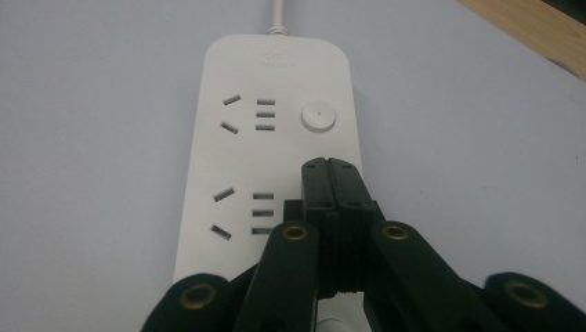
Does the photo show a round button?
yes
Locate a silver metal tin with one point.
no silver metal tin in this image
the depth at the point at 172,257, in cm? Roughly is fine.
13
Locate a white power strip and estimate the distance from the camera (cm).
242,139, 12 cm
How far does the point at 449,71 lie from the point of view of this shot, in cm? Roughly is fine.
19
